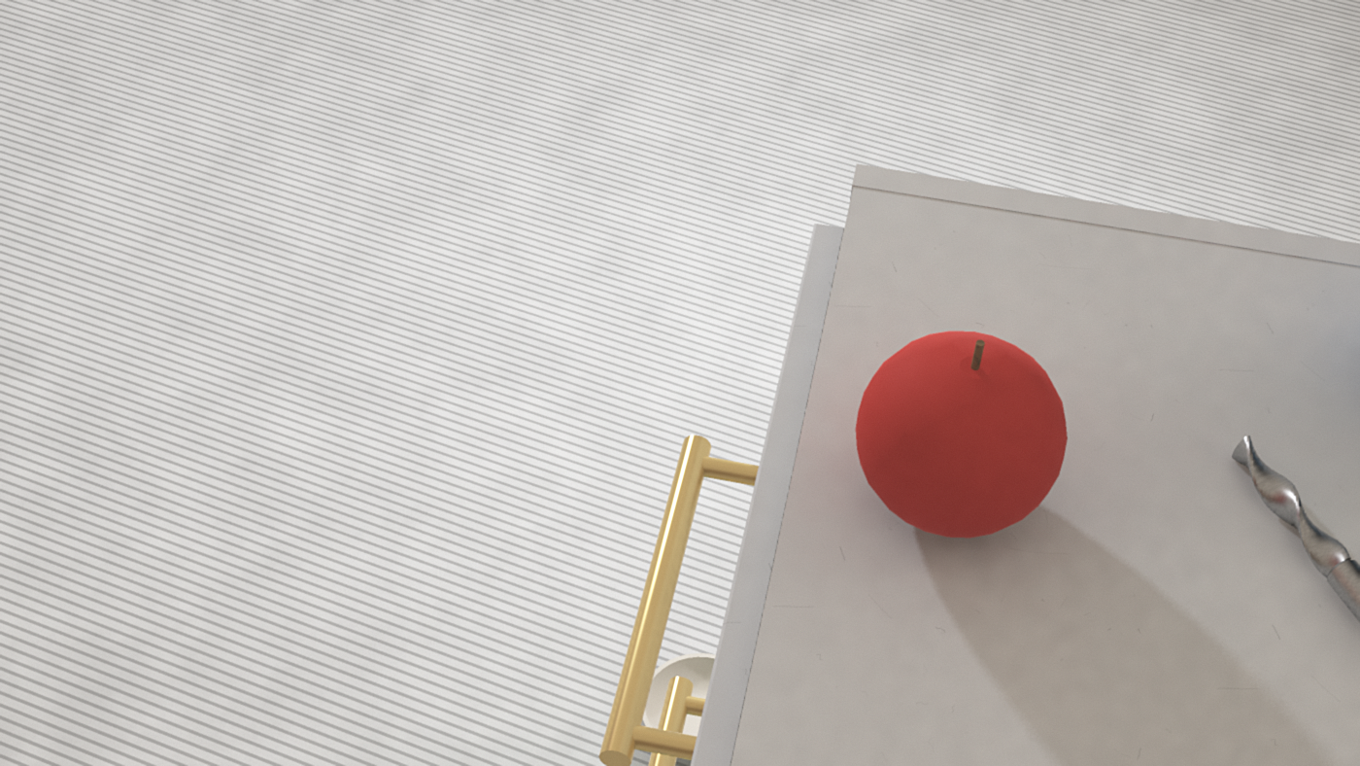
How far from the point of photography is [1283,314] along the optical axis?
646 millimetres

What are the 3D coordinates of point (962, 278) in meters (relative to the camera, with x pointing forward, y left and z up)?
(0.652, -0.098, 0.036)

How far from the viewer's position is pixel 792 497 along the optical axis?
58.2cm

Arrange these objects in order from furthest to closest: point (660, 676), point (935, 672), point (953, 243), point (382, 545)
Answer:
point (382, 545) → point (660, 676) → point (953, 243) → point (935, 672)

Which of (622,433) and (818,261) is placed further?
(622,433)

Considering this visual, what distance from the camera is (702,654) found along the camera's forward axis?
1.294 meters

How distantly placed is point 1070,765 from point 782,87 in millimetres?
1302

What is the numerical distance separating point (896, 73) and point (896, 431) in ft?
4.232

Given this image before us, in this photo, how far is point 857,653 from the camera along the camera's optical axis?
0.543 metres

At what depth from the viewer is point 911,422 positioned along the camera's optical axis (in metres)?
0.539

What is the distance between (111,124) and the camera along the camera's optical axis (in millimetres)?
1693

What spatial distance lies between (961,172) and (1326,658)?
1176mm

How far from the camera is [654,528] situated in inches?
55.11

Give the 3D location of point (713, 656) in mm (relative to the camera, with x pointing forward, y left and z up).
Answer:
(1293, -23, -188)

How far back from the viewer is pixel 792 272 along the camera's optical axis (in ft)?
5.230

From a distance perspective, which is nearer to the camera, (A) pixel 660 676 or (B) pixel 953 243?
(B) pixel 953 243

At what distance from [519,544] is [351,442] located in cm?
16.5

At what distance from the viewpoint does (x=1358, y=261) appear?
0.665m

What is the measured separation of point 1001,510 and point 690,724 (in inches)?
30.16

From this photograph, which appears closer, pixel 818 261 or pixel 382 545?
pixel 818 261

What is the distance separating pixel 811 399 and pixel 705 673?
2.341 feet

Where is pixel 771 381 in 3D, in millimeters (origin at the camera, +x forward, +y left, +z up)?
(1507, -73, 1)

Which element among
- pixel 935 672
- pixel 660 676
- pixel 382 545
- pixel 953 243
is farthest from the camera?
pixel 382 545
